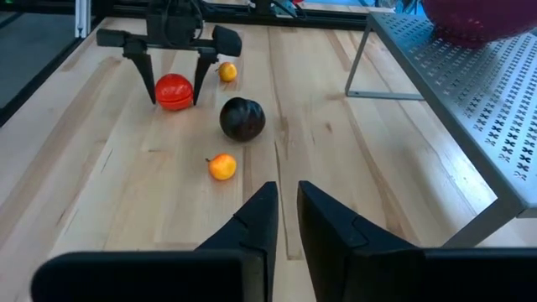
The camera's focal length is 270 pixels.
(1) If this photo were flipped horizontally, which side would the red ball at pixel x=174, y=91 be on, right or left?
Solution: right
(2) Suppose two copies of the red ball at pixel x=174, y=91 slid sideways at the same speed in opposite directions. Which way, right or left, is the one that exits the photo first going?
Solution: left
